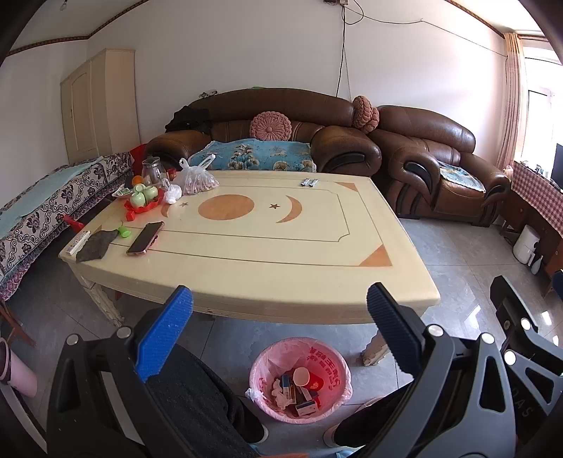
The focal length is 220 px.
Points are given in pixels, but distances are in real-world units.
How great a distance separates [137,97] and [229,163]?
6.655 ft

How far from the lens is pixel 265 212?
0.735 m

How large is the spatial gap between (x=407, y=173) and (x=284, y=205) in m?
1.127

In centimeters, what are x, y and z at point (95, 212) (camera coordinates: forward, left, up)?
(137.8, 163.0, 12.0)

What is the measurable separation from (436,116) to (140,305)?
116.08 inches

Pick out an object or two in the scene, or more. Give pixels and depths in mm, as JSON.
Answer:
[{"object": "dark cloth", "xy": [96, 244], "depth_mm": 537}, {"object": "plastic bag", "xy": [195, 180], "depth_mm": 859}, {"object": "phone", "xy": [145, 238], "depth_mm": 576}, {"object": "cream table", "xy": [267, 254], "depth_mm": 564}, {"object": "pink liner", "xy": [270, 367], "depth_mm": 553}]

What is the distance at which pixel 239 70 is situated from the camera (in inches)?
71.46

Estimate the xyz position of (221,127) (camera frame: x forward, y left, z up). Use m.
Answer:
(1.858, 0.576, 0.945)

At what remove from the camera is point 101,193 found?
1.412 meters

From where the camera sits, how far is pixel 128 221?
2.240 feet

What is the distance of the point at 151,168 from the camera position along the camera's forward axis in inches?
33.32

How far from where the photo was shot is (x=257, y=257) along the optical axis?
552 millimetres

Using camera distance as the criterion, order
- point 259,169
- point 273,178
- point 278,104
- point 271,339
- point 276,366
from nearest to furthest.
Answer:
point 276,366
point 271,339
point 273,178
point 259,169
point 278,104

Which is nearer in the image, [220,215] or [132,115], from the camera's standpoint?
[220,215]

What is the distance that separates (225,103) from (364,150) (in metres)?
1.380

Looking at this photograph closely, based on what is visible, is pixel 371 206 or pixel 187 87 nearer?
pixel 371 206

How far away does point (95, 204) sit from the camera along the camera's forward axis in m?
1.360

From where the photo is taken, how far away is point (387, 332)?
92 millimetres
